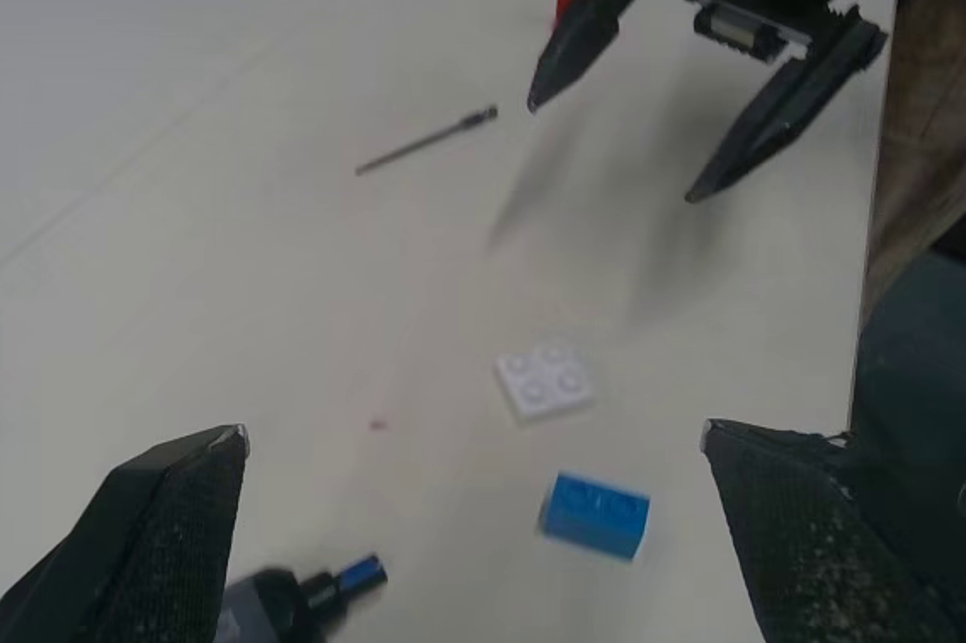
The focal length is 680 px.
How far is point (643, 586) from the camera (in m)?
0.224
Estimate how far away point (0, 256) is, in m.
0.356
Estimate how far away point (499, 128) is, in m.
0.405
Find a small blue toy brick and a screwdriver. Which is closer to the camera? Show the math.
Small blue toy brick: pixel (594, 516), depth: about 22.4 cm
Screwdriver: pixel (477, 118), depth: about 41.1 cm
Comparison: 22.4 < 41.1
Closer: small blue toy brick
